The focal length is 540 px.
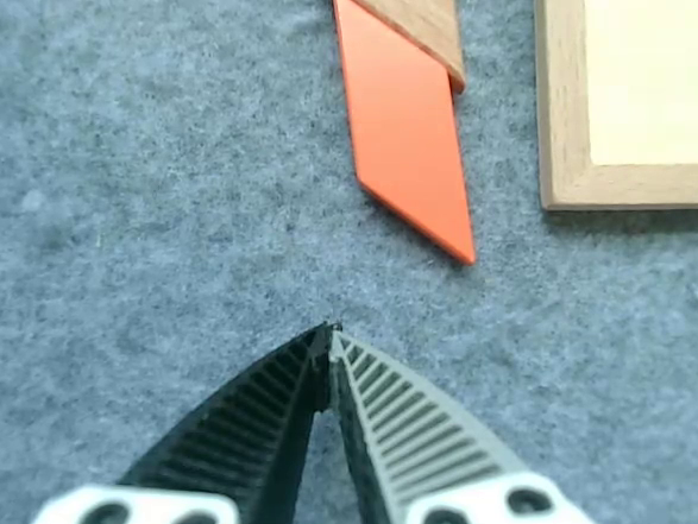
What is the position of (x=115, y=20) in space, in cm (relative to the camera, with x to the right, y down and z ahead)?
(-6.1, -6.3, 14.1)

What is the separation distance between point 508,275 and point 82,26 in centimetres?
12.7

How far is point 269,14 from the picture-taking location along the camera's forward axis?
0.140 metres

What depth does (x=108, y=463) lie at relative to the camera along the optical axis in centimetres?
13.4

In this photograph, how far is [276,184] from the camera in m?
0.137

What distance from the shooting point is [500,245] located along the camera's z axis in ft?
0.441

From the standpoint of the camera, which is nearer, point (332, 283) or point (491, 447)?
point (491, 447)

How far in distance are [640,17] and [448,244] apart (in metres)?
0.076

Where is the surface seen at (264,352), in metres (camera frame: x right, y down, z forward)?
(-0.021, 0.023, 0.135)

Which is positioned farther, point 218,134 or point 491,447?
point 218,134

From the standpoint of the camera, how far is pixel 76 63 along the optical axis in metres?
0.140

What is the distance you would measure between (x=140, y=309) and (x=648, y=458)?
13.0 centimetres

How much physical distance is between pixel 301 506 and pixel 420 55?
0.112m

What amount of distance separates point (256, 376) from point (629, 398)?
9.1cm

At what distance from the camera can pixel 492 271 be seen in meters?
0.134

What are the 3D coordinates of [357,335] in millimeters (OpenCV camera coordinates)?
(2, 18, 134)

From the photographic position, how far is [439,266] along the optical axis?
0.134 meters

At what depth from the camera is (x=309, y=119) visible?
0.453 feet

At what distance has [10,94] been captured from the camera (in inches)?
5.52

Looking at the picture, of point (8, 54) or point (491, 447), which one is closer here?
point (491, 447)

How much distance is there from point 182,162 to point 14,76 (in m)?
0.049
